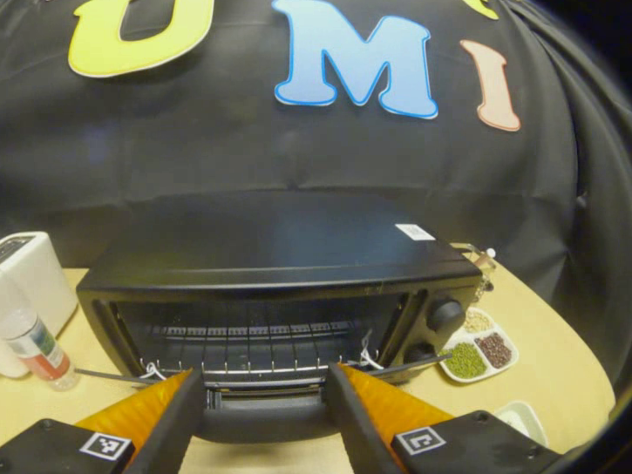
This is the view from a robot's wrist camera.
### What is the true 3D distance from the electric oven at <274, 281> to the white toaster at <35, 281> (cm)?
36.1cm

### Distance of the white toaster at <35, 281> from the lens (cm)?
23.3cm

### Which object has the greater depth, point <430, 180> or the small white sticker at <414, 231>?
point <430, 180>

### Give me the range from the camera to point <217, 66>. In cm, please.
37.8cm

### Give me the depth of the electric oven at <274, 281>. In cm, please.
18.2cm

